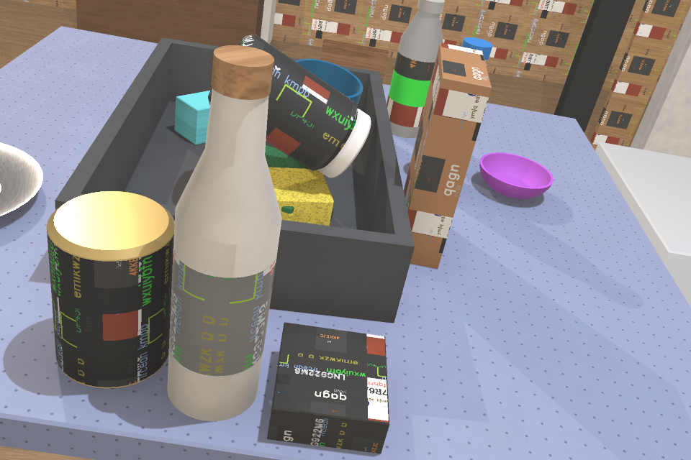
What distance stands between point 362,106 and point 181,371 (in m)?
0.50

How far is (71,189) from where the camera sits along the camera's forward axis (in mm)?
501

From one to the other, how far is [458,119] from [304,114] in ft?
0.42

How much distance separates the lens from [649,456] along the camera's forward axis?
479 millimetres

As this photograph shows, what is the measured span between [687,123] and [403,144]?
2.27m

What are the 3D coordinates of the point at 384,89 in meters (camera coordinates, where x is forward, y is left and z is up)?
(1.001, -0.057, 0.204)

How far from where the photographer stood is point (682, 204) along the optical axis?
1748mm

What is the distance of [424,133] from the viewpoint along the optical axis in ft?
1.96

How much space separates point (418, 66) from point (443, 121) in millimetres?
284

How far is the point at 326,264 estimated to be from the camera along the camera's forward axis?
1.709 feet

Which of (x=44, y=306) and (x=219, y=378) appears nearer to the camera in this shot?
(x=219, y=378)

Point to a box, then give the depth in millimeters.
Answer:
[444,147], 567 millimeters

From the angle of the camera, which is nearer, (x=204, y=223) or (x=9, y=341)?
(x=204, y=223)

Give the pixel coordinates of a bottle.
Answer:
[225,247]

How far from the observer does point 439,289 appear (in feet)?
1.98

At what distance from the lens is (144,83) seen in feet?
2.25

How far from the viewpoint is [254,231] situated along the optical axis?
0.37 metres

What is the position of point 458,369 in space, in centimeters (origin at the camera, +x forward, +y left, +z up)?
(52.0, -8.6, -10.6)

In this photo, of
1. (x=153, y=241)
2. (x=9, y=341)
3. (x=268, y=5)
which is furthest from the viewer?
(x=268, y=5)
